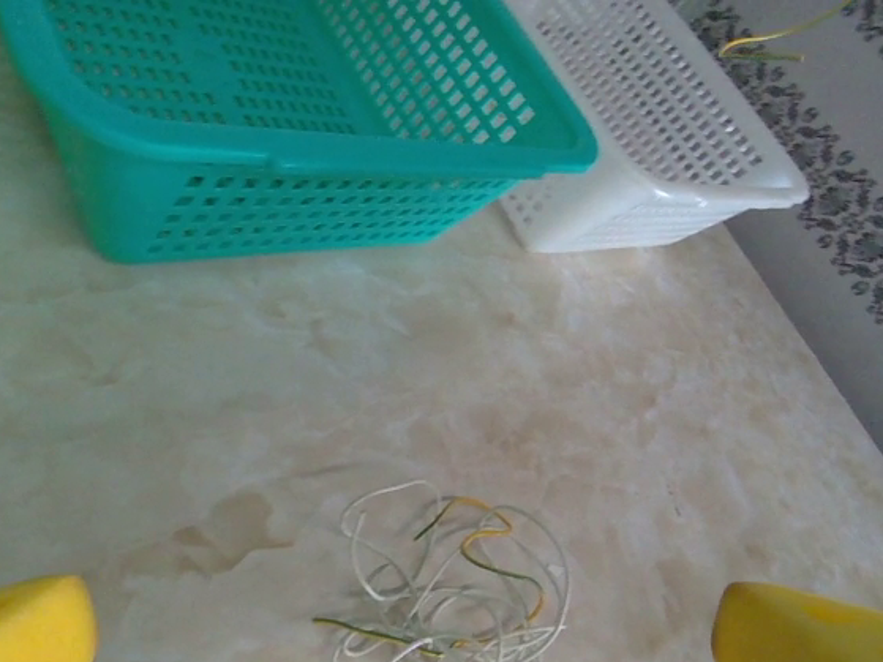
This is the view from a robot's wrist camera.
how much do we translate the arm in the plane perpendicular to the gripper's axis to target the teal basket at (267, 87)
Give it in cm. Number only. Positive means right and up.
(-8.3, 6.9)
Looking down the gripper's axis, how far ahead of the tips is the teal basket? Give it in cm. Number only.
34.9
